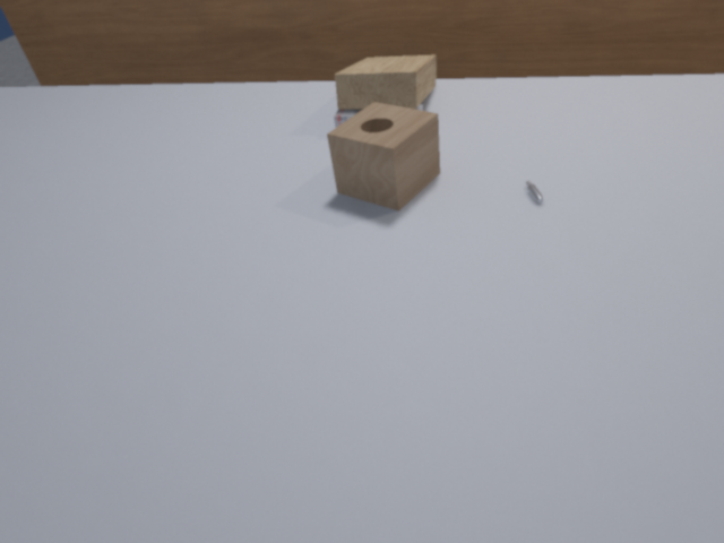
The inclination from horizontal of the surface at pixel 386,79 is 78 degrees.
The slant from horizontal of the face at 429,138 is 90 degrees.
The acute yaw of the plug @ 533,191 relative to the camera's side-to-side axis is 84 degrees.
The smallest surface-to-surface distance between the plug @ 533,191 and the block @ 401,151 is 97 mm.
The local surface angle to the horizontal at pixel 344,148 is 90 degrees.
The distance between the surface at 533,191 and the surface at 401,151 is 143 mm.
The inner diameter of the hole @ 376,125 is 35 mm.
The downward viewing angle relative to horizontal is 39 degrees.
